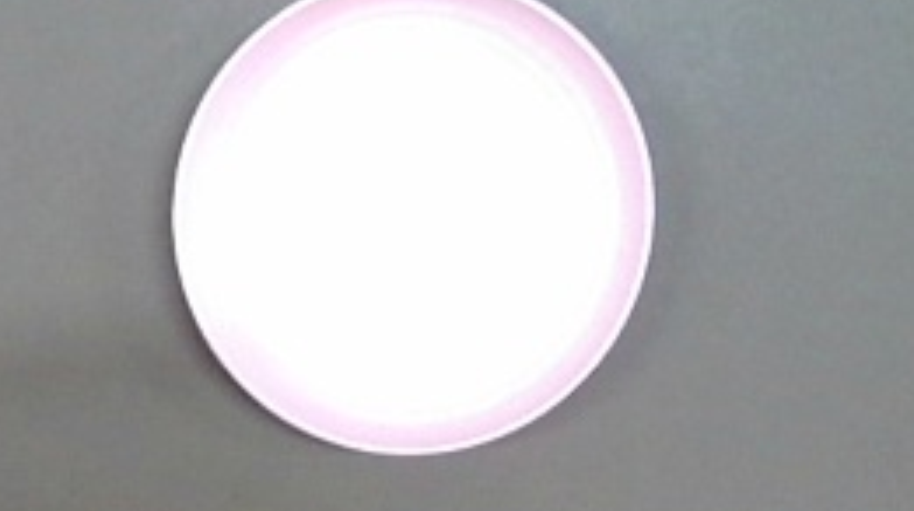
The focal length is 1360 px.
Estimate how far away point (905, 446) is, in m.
0.594
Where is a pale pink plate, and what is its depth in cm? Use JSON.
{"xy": [411, 180], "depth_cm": 56.3}
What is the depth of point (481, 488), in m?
0.601
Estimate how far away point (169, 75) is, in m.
0.566
